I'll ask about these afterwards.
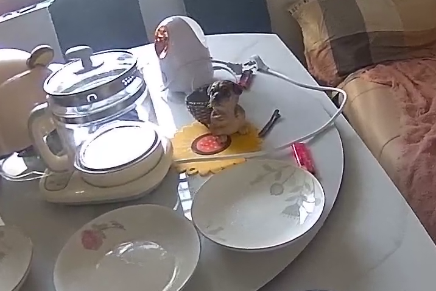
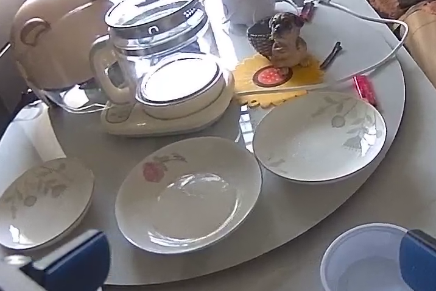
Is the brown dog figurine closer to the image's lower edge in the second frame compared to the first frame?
no
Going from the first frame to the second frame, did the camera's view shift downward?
yes
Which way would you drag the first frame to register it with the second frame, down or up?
up
